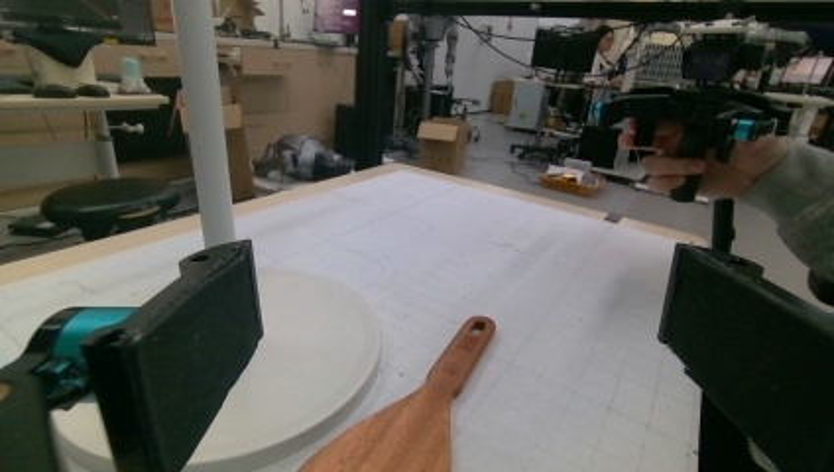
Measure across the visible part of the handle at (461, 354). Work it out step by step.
Physical size ~ 2.5 cm
Opposite edges: (446, 346), (475, 363)
Size in the image = sqrt((475 - 446)**2 + (363 - 346)**2) = 34 px
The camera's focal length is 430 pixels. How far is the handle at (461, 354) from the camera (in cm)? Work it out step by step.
Distance = focal length * physical size / size in the image = 430 * 2.5 / 34 = 31.6 cm
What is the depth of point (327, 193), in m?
0.650
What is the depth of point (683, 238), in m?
0.599
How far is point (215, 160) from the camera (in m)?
0.248
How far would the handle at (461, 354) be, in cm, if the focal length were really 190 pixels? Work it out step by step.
Distance = focal length * physical size / size in the image = 190 * 2.5 / 34 = 14.0 cm
